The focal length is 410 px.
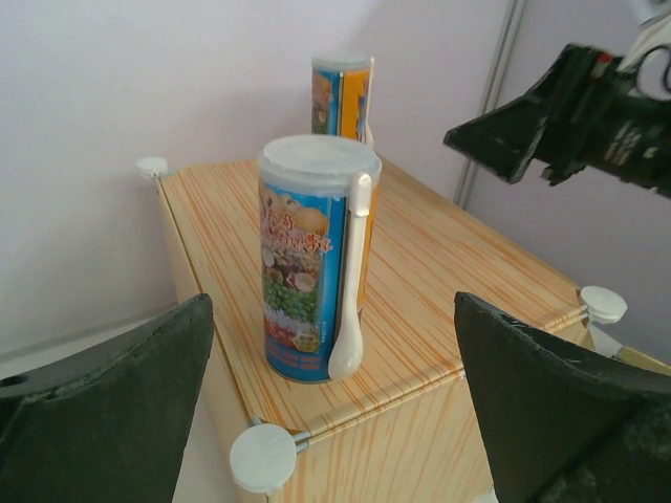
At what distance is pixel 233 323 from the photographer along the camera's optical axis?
304mm

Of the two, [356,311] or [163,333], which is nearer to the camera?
[163,333]

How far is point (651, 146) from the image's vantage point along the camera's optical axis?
0.916ft

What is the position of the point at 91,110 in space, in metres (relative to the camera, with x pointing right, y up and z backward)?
(-0.324, 0.186, -0.530)

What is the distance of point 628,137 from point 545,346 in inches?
10.66

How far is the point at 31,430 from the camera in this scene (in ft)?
0.20

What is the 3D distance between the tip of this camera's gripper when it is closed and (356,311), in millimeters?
84

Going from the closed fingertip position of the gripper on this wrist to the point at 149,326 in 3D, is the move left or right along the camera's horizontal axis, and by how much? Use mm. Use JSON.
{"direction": "left", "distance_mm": 49}

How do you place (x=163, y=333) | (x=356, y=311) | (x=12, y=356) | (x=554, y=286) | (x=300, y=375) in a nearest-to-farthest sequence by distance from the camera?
1. (x=163, y=333)
2. (x=356, y=311)
3. (x=300, y=375)
4. (x=554, y=286)
5. (x=12, y=356)

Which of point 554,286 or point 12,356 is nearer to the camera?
point 554,286

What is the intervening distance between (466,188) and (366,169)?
913mm

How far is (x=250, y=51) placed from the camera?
1.963 feet

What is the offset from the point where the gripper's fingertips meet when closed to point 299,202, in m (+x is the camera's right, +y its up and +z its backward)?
(-0.016, 0.042, -0.044)

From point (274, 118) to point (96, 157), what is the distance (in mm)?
272

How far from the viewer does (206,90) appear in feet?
1.95

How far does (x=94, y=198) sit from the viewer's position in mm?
591

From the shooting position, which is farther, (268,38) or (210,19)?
(268,38)

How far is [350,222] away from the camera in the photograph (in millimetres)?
200

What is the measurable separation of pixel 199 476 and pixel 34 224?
412 mm

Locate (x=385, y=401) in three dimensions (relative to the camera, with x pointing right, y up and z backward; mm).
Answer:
(29, -94, -255)

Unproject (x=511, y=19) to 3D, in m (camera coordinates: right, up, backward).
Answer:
(0.354, 0.478, -0.829)

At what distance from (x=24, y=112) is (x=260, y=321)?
0.44m

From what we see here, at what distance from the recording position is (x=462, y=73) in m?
0.85

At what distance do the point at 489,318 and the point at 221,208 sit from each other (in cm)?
38.2

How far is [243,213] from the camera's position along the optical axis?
1.452ft

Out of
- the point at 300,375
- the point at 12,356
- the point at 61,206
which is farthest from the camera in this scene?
the point at 12,356

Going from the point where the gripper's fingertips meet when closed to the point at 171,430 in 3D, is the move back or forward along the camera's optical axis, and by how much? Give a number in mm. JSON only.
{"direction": "back", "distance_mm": 39}
